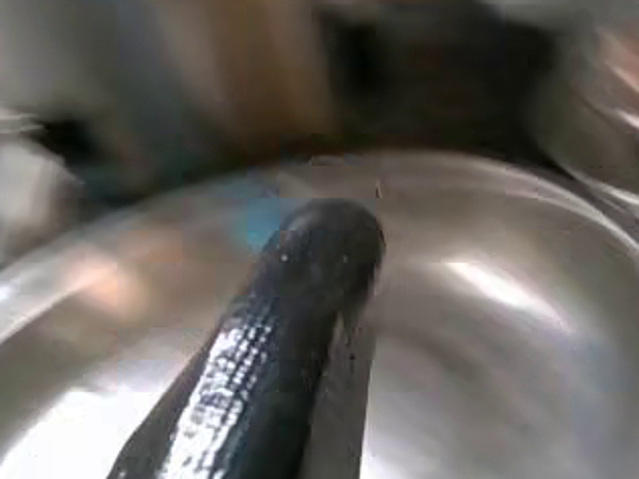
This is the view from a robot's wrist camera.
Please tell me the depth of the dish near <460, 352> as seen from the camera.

8.3 in

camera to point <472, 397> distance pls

7.7 in

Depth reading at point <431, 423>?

7.7 in

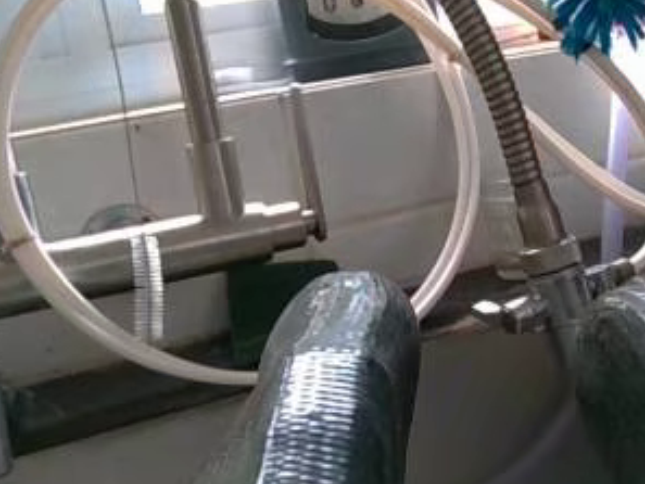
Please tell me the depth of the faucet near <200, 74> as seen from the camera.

16.6 in

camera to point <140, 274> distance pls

15.3 in

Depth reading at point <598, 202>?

18.6 in

